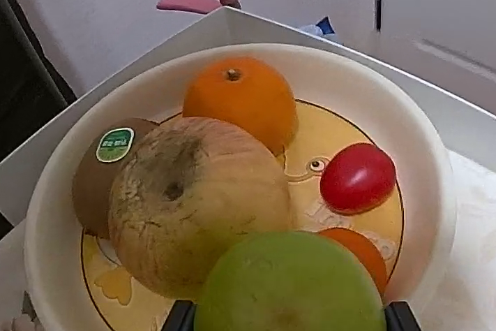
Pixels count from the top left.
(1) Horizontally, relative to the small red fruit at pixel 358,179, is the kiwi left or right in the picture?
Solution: left
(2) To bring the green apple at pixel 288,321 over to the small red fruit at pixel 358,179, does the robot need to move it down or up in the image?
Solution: up
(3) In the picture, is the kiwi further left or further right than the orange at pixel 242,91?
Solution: left
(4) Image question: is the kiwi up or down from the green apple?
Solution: up
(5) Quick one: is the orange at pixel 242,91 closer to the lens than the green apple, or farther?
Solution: farther
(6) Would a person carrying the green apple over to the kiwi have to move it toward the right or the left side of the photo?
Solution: left
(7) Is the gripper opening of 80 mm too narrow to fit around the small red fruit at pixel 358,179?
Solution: no
